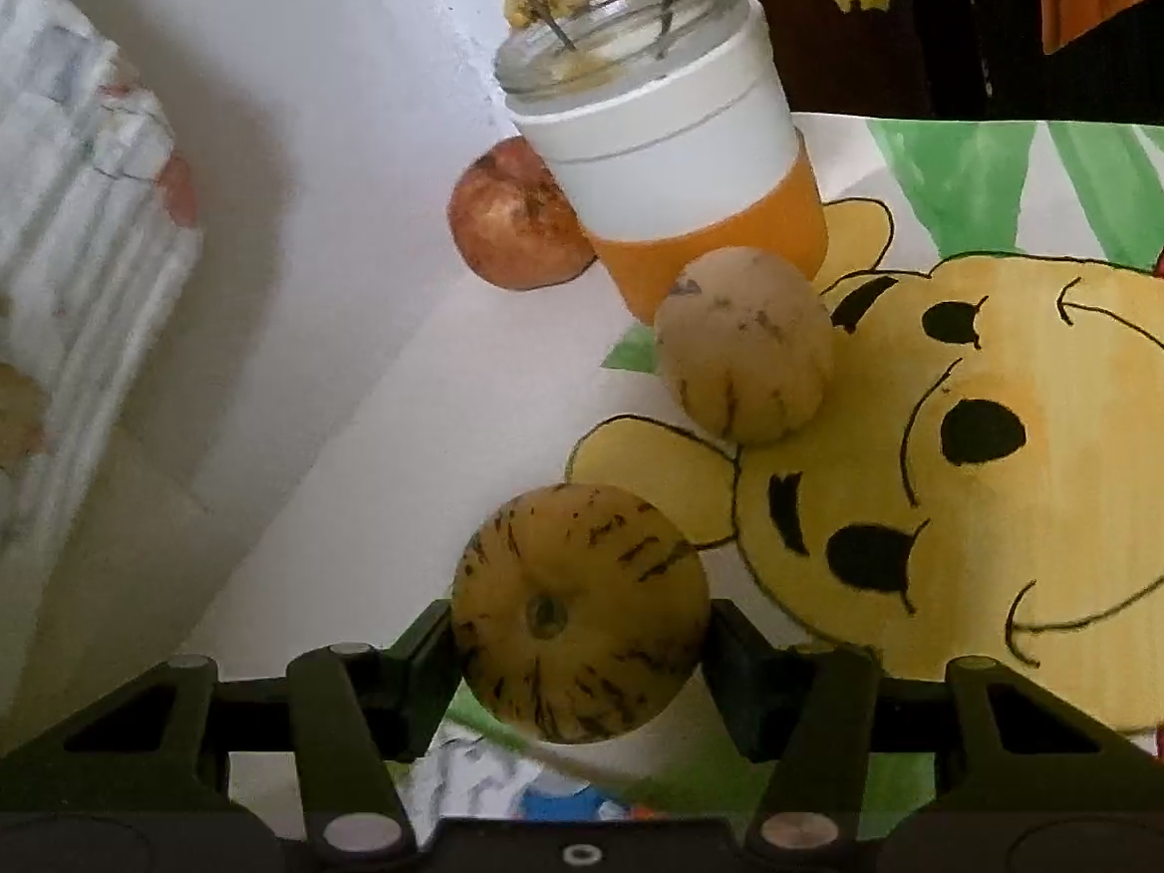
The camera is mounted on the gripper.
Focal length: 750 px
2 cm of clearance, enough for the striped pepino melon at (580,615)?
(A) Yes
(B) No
B

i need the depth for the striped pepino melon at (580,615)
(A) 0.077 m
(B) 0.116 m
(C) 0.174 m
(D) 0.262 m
B

